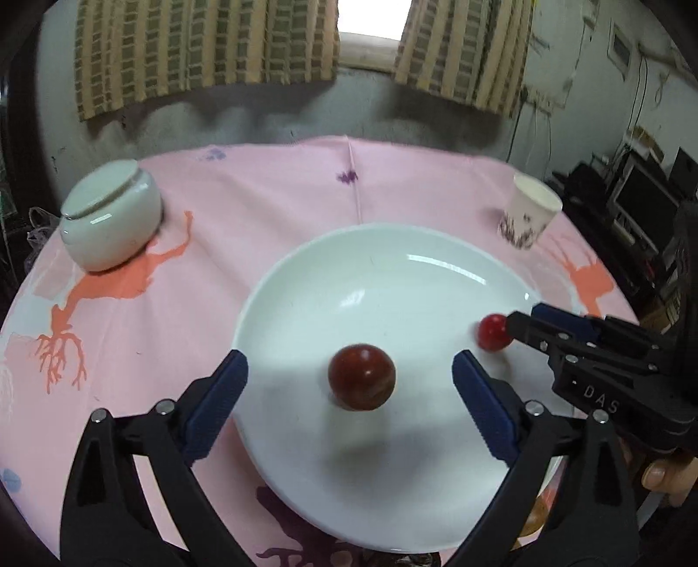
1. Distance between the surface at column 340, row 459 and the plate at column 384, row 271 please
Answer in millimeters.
Somewhere around 155 millimetres.
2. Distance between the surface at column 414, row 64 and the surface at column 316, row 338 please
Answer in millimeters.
Somewhere around 784 millimetres.
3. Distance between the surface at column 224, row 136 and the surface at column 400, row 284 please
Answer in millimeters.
Somewhere around 830 millimetres.
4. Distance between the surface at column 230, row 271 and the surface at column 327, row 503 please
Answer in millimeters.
Somewhere around 194 millimetres.
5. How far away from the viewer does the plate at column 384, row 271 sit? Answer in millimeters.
Looks like 232 millimetres.
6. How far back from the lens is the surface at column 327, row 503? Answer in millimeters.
Somewhere near 100 millimetres.
